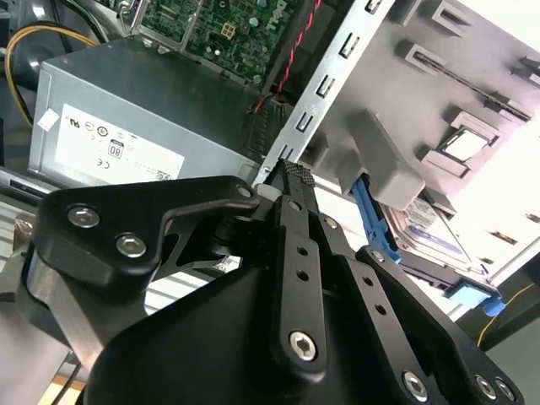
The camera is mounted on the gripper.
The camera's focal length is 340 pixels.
more remote of the spot at 460,203 and the spot at 436,59	The spot at 460,203
more remote of the spot at 326,207 and the spot at 311,321	The spot at 326,207
more remote of the spot at 236,118 and the spot at 128,244	The spot at 236,118
straight-line distance the spot at 181,173 to the spot at 326,207	238 mm
distance from camera to the spot at 181,173	222 mm
